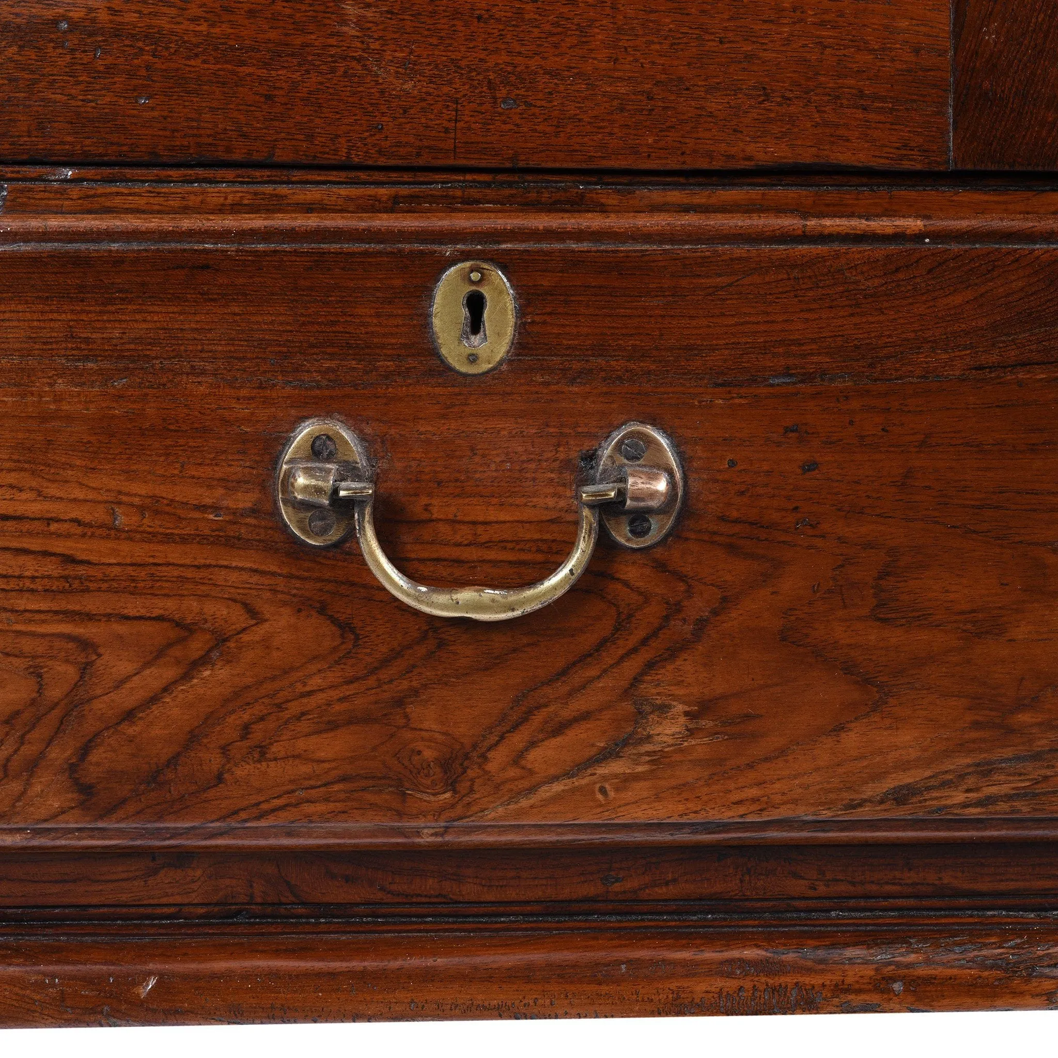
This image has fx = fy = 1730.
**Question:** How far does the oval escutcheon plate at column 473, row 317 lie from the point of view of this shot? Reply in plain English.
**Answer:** The z-distance from the camera to the oval escutcheon plate at column 473, row 317 is 561 mm.

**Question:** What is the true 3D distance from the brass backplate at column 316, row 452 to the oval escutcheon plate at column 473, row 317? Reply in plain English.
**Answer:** Measured in 3D, the distance from the brass backplate at column 316, row 452 to the oval escutcheon plate at column 473, row 317 is 67 mm.

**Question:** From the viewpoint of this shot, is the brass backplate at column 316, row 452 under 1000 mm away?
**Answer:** yes

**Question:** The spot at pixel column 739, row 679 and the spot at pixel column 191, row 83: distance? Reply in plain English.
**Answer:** The actual distance between the spot at pixel column 739, row 679 and the spot at pixel column 191, row 83 is close to 261 mm.

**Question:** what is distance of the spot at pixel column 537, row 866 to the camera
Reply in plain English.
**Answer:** In camera coordinates, the spot at pixel column 537, row 866 has a depth of 612 mm.

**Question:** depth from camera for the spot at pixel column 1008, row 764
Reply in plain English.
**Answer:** The spot at pixel column 1008, row 764 lies at roughly 580 mm from the camera.

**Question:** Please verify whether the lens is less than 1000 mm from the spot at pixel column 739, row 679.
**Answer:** yes

